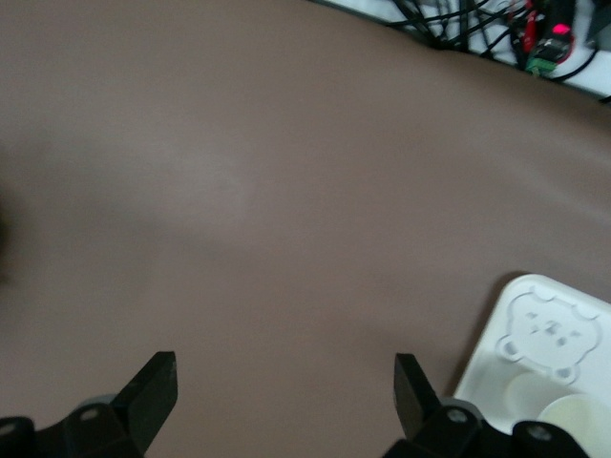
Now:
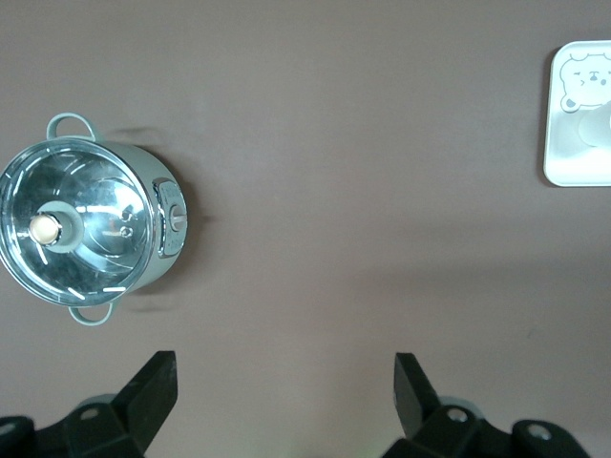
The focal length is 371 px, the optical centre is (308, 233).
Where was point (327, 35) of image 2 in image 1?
[243, 124]
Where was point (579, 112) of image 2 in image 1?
[517, 365]
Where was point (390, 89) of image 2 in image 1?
[292, 224]
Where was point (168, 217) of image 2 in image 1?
out of view
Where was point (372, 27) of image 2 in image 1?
[301, 139]
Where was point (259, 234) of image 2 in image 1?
[55, 326]
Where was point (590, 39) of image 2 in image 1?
[563, 279]
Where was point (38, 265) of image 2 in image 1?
out of view
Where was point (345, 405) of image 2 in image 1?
out of view
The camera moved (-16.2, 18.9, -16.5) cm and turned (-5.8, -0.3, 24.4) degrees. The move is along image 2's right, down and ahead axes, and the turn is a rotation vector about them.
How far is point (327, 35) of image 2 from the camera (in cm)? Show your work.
In image 1: (243, 124)
Lens distortion: small
Without the rotation = (243, 124) rotated by (5.8, 0.3, -24.4) degrees = (195, 121)
Shift in x = 195 - 327 = -132 px
Pixels from centre = 195 - 308 = -113 px
Depth = (focal length × move right - pixels from centre × move ahead) / shift = (371 × (-16.2) - (-113) × (-16.5)) / (-132) = (-6010.2 - 1864.5) / (-132) = -7874.7 / (-132) = 59.7 cm
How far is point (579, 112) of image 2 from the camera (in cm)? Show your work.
In image 1: (517, 365)
Lens distortion: small
Without the rotation = (517, 365) rotated by (5.8, 0.3, -24.4) degrees = (543, 230)
Shift in y = 230 - 112 = 118 px
Pixels from centre = 230 - 233 = -3 px
Depth = (focal length × move down - pixels from centre × move ahead) / shift = (371 × 18.9 - (-3) × (-16.5)) / 118 = (7011.9 - 49.5) / 118 = 6962.4 / 118 = 59.0 cm
